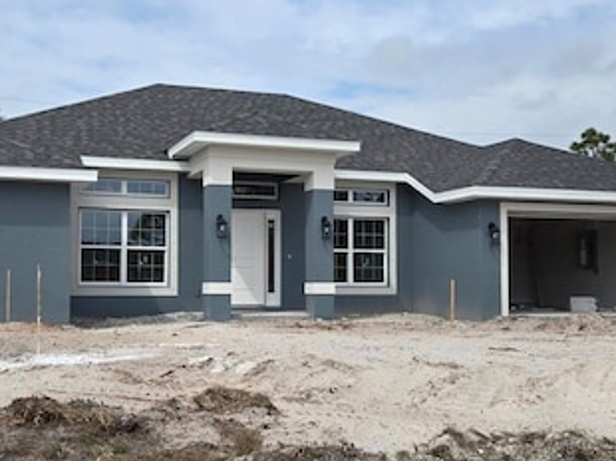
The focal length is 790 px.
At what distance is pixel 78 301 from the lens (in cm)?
1533

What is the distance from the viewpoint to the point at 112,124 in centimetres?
1740

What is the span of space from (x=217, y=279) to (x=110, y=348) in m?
4.22

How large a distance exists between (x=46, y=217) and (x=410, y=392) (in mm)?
8637

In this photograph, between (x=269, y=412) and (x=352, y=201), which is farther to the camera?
(x=352, y=201)

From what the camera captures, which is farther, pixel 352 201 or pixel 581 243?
pixel 581 243

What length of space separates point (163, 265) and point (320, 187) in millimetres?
3577

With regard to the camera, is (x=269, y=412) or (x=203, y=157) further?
(x=203, y=157)

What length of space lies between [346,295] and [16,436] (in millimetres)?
11612

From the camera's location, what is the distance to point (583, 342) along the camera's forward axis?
11988 mm

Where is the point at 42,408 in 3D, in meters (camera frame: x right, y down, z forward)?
(-2.34, 1.57, 6.79)

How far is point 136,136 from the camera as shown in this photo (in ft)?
55.4

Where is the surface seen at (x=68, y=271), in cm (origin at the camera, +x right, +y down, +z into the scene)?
(-443, 75, 1432)

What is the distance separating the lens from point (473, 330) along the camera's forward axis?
47.4ft

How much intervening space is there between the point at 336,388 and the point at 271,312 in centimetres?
834

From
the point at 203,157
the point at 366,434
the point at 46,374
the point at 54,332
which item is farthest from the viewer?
the point at 203,157

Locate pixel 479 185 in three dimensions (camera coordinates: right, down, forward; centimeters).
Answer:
(342, -89, 1615)

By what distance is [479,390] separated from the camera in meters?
8.18

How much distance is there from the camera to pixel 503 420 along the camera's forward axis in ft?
23.3

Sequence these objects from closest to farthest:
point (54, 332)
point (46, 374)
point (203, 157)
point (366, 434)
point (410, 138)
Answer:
1. point (366, 434)
2. point (46, 374)
3. point (54, 332)
4. point (203, 157)
5. point (410, 138)

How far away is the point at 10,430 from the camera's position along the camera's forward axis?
21.0 ft

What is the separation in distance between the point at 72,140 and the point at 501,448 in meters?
12.1

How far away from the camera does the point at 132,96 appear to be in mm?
19507
